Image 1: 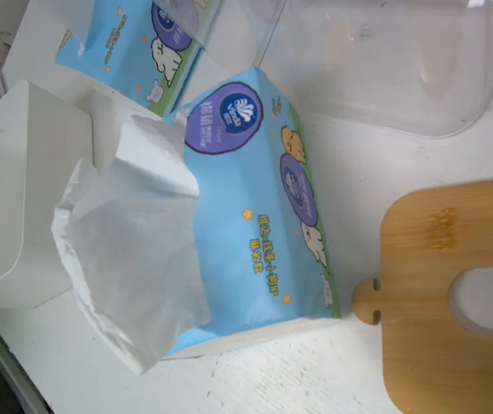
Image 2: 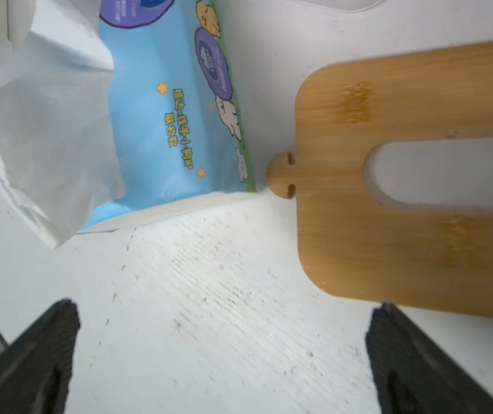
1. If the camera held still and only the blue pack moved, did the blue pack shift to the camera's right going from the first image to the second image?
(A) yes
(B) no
(B)
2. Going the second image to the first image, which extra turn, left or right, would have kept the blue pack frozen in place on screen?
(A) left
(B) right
(B)
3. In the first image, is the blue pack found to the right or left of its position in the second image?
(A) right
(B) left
(A)
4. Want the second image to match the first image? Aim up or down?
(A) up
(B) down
(A)
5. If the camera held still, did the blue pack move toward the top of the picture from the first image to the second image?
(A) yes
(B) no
(A)
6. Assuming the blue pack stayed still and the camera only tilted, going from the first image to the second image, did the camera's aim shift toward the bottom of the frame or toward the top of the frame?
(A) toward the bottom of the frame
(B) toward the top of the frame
(A)
